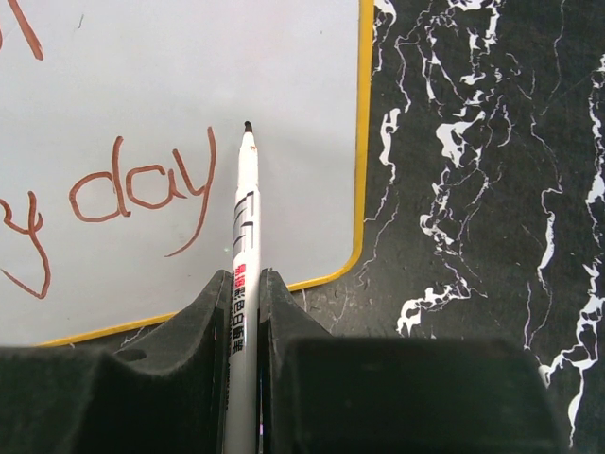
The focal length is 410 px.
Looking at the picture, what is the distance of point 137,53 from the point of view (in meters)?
0.155

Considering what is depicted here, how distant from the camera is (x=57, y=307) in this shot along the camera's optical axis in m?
0.223

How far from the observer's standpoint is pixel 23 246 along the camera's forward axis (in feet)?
0.628

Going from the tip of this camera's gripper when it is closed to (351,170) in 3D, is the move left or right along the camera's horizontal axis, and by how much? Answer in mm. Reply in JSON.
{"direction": "right", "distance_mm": 46}

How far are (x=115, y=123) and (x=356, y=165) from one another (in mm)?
121

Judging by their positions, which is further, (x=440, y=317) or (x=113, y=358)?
(x=440, y=317)

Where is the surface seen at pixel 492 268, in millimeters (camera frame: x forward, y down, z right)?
(326, 32, 144)

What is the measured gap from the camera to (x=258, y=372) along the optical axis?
0.364 ft

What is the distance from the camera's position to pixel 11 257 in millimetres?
193

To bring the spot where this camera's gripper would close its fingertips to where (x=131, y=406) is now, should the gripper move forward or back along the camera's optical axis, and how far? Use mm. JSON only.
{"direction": "back", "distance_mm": 103}

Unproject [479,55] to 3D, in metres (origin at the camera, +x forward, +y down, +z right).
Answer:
(0.372, -0.150, 0.154)

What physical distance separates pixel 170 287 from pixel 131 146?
9.5 cm

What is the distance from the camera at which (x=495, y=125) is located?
14.04 inches

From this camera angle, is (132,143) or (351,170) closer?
(132,143)

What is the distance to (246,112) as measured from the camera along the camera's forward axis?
7.27 inches

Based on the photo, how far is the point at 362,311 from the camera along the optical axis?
30.4 cm

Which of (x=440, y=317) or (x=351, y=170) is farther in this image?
(x=440, y=317)

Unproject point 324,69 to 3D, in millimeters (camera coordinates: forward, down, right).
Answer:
(184, -70, 9)

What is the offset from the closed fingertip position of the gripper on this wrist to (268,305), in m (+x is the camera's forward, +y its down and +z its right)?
(-0.040, 0.002, 0.012)

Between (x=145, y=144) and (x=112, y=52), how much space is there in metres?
0.040

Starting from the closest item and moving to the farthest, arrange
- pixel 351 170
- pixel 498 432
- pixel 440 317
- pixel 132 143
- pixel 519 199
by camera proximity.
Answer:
pixel 498 432 → pixel 132 143 → pixel 351 170 → pixel 440 317 → pixel 519 199

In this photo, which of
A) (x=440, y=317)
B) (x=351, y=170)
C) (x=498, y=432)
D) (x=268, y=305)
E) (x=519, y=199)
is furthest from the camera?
(x=519, y=199)

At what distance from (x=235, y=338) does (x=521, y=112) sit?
345mm

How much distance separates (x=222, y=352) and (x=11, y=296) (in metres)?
0.174

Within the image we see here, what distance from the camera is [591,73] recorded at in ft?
1.255

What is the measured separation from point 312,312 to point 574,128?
27.5cm

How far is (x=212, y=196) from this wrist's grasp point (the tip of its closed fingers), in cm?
7.4
